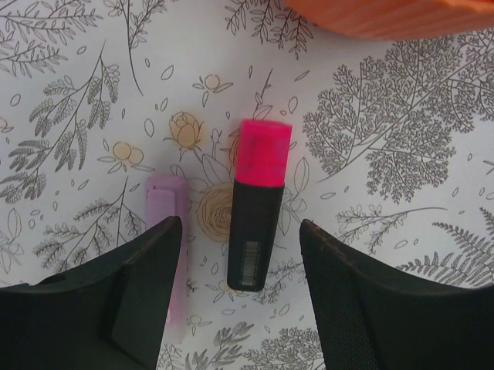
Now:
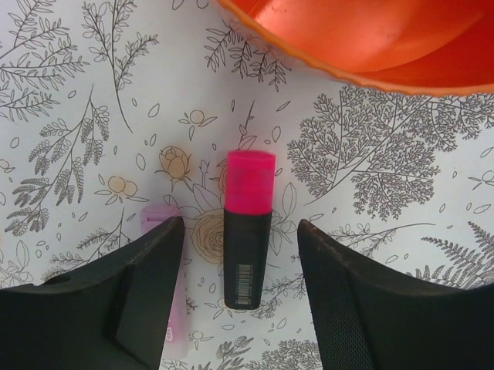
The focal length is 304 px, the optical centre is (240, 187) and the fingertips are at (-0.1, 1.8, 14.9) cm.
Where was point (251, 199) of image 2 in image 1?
[264, 171]
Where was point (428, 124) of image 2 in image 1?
[446, 103]
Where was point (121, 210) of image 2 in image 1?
[124, 180]
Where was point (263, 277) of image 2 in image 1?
[269, 257]
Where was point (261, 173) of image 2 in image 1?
[275, 144]
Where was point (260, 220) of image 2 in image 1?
[271, 196]
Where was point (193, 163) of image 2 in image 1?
[204, 131]
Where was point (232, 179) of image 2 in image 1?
[245, 150]
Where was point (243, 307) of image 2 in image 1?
[247, 289]
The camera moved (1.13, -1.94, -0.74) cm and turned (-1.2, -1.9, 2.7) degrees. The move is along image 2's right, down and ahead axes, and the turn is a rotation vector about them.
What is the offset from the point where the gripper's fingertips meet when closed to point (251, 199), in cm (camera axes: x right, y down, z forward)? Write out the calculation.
Same point in image 1: (264, 171)
Lens distortion: small
Without the rotation = (264, 171) rotated by (1.2, 1.9, -2.7) degrees = (273, 163)
Shift in y = 163 - 199 = -36 px
Pixels from centre = 163 - 187 = -24 px
Depth = (focal length × move down - pixels from centre × move ahead) / shift = (304 × (-1.94) - (-24) × (-0.74)) / (-36) = (-589.76 - 17.76) / (-36) = -607.52 / (-36) = 16.9 cm
Right of the camera = (x - centre x) × depth / focal length = (251 - 240) × 16.9 / 304 = 0.6 cm
Down from the camera = (y - centre y) × depth / focal length = (199 - 187) × 16.9 / 304 = 0.7 cm
Offset = (right, down, depth) - fingertips = (0.6, 0.7, 16.9) - (-0.1, 1.8, 14.9) = (0.7, -1.1, 2.0) cm
Is that point where the fingertips would close? no
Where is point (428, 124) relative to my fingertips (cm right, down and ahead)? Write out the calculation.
Same point in image 1: (446, 103)
Lens distortion: small
Without the rotation = (446, 103) rotated by (1.2, 1.9, -2.7) degrees = (458, 84)
Shift in y = 84 - 124 = -40 px
Pixels from centre = 84 - 187 = -103 px
Depth = (focal length × move down - pixels from centre × move ahead) / shift = (304 × (-1.94) - (-103) × (-0.74)) / (-40) = (-589.76 - 76.22) / (-40) = -665.98 / (-40) = 16.6 cm
Right of the camera = (x - centre x) × depth / focal length = (428 - 240) × 16.6 / 304 = 10.3 cm
Down from the camera = (y - centre y) × depth / focal length = (124 - 187) × 16.6 / 304 = -3.4 cm
Offset = (right, down, depth) - fingertips = (10.3, -3.4, 16.6) - (-0.1, 1.8, 14.9) = (10.4, -5.2, 1.7) cm
Is that point where the fingertips would close? no
